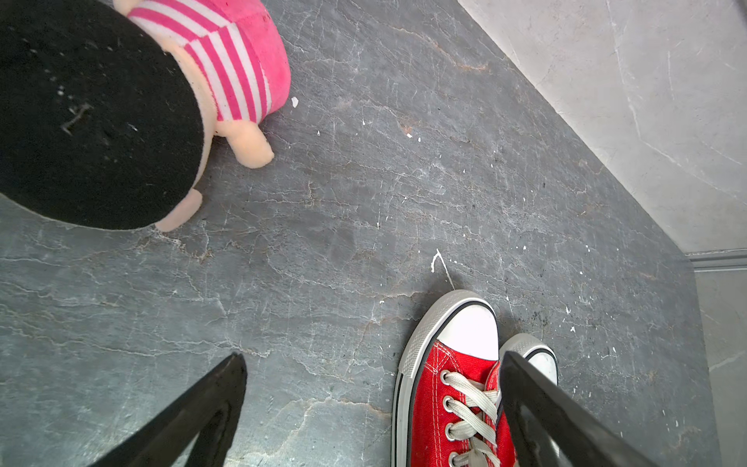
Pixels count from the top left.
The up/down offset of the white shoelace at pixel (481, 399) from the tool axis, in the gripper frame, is 11.8 cm down.
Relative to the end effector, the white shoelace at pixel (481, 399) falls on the right.
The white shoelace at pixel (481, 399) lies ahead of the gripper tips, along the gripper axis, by 6.1 cm.
